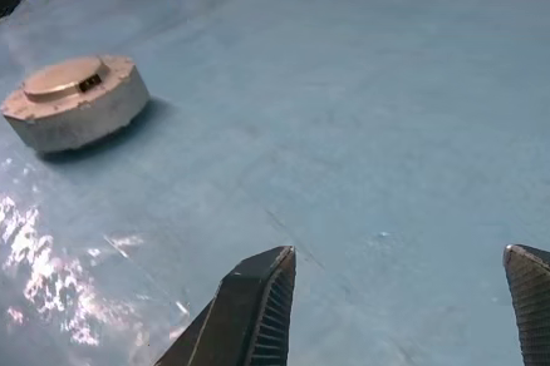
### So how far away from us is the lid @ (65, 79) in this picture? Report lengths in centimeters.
37 centimeters

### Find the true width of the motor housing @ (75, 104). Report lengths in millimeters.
98 millimeters

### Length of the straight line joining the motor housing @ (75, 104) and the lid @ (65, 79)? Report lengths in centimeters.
3 centimeters

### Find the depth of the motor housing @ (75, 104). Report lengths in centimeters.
35 centimeters

